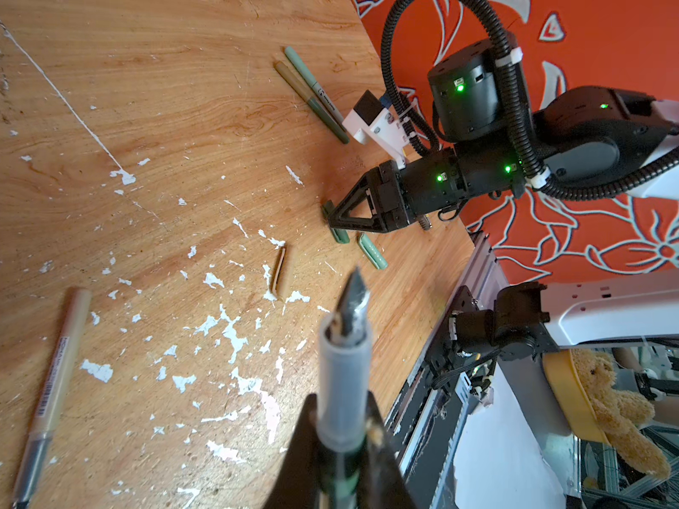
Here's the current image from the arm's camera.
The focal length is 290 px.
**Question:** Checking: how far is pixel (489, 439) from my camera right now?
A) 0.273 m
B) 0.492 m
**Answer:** B)

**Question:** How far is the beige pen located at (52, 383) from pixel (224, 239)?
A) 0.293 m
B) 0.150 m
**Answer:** B)

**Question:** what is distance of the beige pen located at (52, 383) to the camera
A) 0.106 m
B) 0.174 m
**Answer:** B)

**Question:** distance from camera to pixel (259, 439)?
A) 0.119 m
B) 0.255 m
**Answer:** B)

